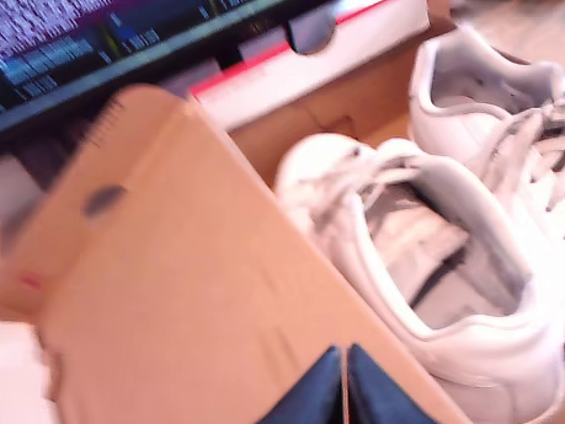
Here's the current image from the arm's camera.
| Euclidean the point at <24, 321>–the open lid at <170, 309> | 172 millimetres |
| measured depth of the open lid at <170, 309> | 326 millimetres |
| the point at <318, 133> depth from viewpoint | 472 millimetres |
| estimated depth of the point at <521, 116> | 309 millimetres |
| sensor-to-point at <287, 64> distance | 427 millimetres |
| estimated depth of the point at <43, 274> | 446 millimetres |
